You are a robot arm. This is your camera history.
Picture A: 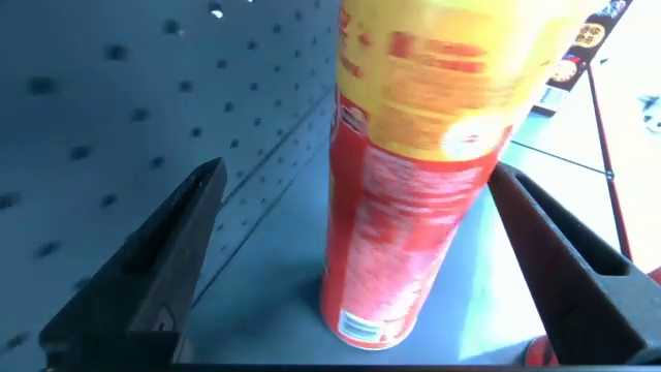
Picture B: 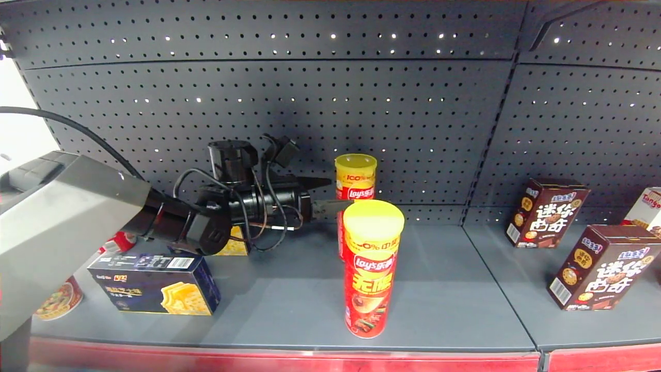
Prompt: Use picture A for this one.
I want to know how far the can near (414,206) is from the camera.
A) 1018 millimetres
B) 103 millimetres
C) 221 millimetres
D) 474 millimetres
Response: B

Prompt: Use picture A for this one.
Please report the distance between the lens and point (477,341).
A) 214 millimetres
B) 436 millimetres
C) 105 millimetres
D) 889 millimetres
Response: A

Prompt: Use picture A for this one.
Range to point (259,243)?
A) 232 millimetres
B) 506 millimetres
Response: A

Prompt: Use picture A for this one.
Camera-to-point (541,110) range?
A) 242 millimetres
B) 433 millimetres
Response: B

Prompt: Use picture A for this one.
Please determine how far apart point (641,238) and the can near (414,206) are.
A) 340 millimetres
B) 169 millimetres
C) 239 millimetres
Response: A

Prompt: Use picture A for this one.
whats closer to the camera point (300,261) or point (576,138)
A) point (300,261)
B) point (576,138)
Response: A

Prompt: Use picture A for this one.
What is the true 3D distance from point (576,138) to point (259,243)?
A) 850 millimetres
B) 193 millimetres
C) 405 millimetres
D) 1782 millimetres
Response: C

